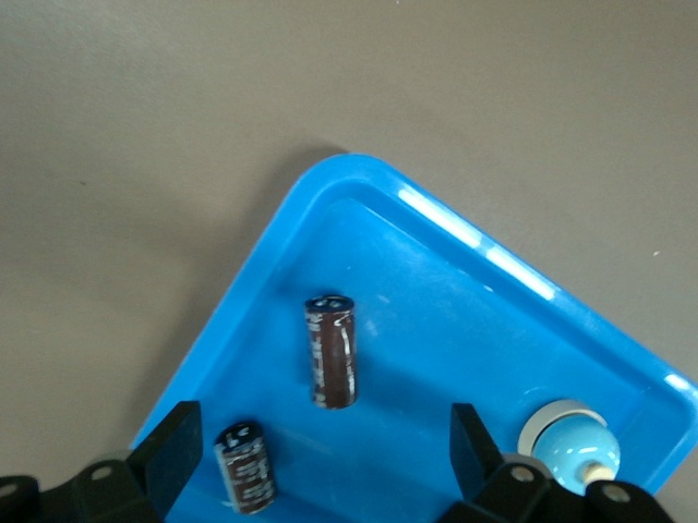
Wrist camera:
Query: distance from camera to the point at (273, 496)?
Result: 26 cm
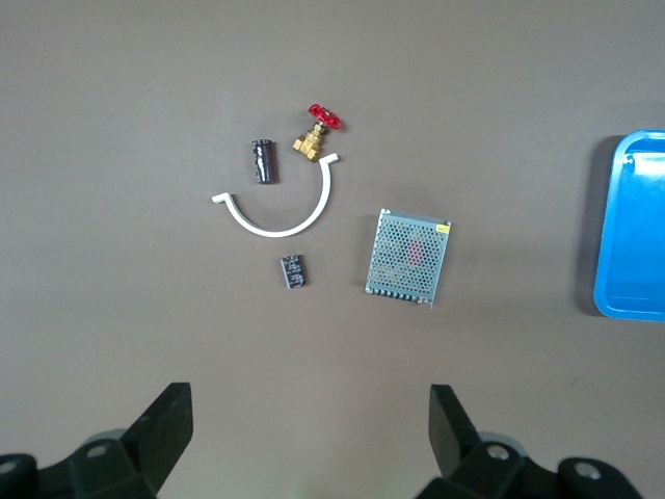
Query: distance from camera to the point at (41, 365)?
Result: 69 cm
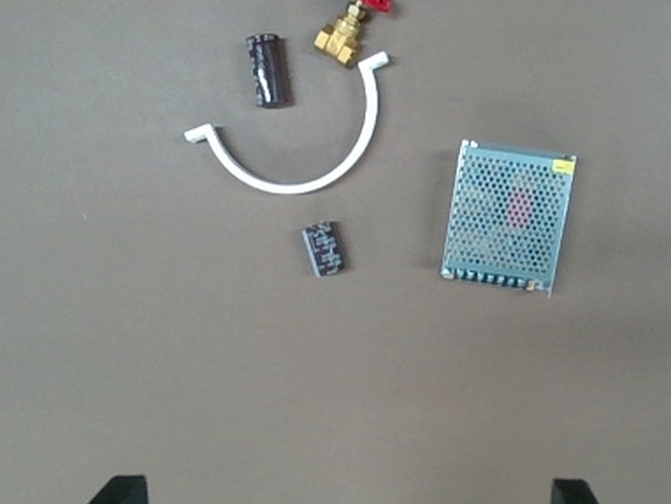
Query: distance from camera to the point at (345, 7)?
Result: 62 cm
